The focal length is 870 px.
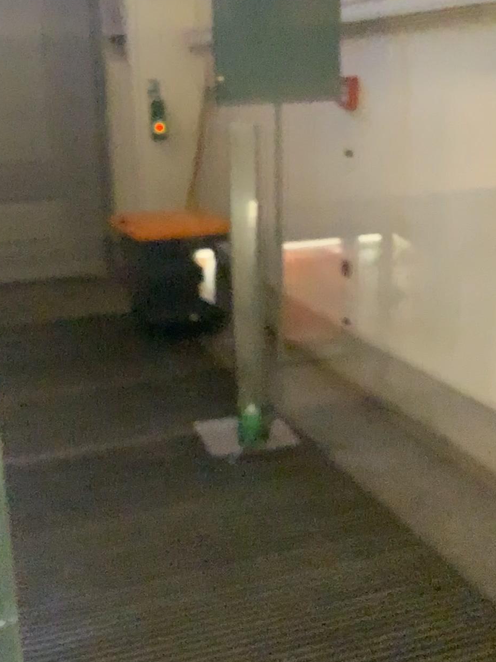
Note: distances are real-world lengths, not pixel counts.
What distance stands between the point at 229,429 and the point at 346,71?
5.77 ft

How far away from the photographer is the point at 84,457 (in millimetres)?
3643

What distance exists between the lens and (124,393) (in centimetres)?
441

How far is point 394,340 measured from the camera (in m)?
4.04

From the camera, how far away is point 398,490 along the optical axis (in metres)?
3.34

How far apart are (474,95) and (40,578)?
2.28m

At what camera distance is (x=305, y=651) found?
241 centimetres

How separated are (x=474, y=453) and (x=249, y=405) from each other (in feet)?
3.59

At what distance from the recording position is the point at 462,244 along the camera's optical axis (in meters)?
3.41

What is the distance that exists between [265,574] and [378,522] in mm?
534

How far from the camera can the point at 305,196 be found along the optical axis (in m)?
4.60

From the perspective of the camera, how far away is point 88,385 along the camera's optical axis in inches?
179

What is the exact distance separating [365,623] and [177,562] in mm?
670

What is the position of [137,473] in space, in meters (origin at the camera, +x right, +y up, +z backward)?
(-0.45, -0.58, -3.51)

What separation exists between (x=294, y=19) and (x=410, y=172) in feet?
2.68

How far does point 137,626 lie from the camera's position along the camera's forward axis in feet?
8.22

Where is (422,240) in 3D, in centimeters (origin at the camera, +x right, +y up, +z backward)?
(73, 38, -369)

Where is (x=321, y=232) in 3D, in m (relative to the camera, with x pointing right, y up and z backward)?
(0.38, 0.51, -4.50)
